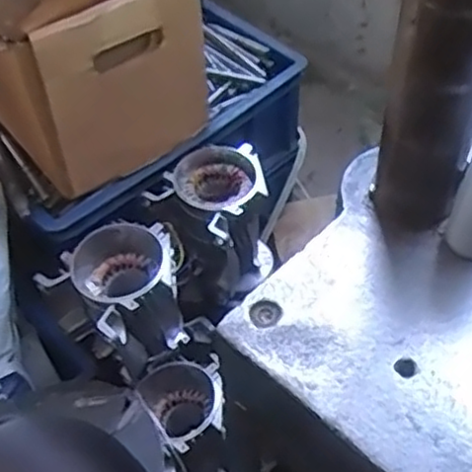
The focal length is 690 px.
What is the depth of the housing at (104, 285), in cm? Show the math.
Edges: (33, 280), (175, 280)
Real size: about 15.5 cm
Size in pixels = 175 - 33 = 142 px
Depth = focal length * real size / size in pixels = 690 * 15.5 / 142 = 75.3 cm
